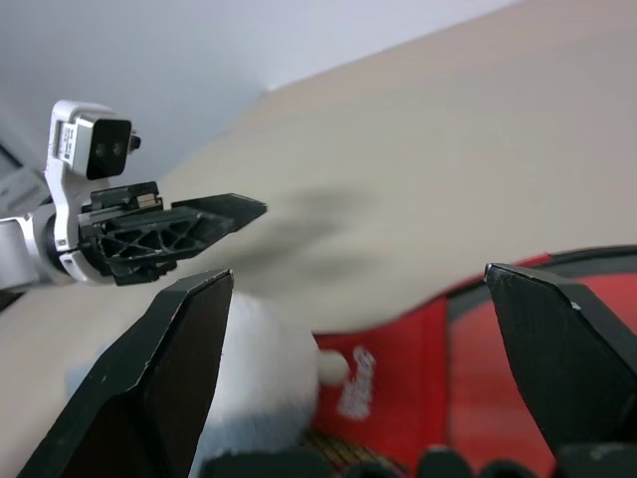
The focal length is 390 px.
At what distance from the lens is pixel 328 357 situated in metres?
0.191

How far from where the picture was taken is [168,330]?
0.068 metres

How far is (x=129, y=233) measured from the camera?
236 mm

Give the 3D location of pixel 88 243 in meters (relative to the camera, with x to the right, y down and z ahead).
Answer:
(-0.142, 0.003, 0.247)

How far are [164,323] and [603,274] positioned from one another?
0.188 m

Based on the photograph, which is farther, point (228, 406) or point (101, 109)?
point (101, 109)

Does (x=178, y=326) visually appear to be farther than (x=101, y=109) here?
No

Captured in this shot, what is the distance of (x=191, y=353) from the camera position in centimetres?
7.4

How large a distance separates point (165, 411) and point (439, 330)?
0.150 metres

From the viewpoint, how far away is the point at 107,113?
9.87 inches

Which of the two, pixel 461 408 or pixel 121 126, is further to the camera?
pixel 121 126

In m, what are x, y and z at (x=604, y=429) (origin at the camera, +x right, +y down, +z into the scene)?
(0.047, 0.031, 0.063)

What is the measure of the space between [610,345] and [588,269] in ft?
0.465

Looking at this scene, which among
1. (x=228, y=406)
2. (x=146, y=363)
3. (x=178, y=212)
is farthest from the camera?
(x=178, y=212)

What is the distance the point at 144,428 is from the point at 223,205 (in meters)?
0.177

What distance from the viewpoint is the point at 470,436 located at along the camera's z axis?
0.150 meters

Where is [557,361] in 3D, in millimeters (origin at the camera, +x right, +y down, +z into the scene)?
(46, 23, 74)

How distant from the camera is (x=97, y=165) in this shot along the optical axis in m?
0.251

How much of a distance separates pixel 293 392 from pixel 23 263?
22.5 centimetres

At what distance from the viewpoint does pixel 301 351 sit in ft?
0.549

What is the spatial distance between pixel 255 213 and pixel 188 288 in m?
0.155

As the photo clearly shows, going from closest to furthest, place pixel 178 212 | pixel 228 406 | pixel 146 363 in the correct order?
1. pixel 146 363
2. pixel 228 406
3. pixel 178 212

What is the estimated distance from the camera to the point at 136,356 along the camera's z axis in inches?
2.47
